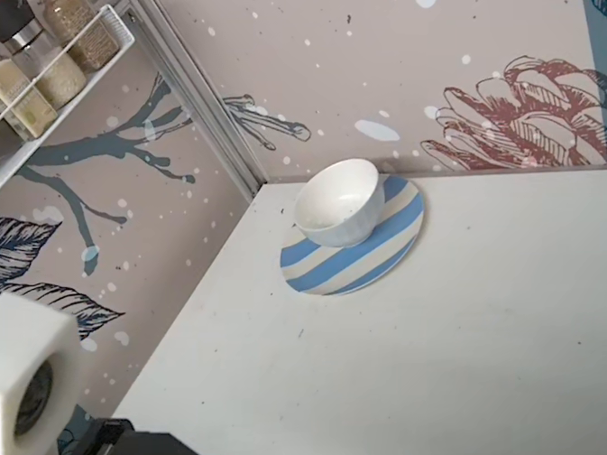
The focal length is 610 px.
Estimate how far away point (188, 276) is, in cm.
101.0
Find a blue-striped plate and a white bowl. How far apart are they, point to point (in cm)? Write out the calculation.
Blue-striped plate: pixel (324, 270), depth ~ 78.1 cm
White bowl: pixel (324, 210), depth ~ 80.0 cm
Difference across the image ~ 7.3 cm
Depth difference = 80.0 - 78.1 = 1.9 cm
Straight-line distance = sqrt(difference across the image**2 + depth difference**2) = sqrt(7.3**2 + 1.9**2) = 7.5 cm
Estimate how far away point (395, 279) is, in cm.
71.3
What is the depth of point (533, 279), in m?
0.61
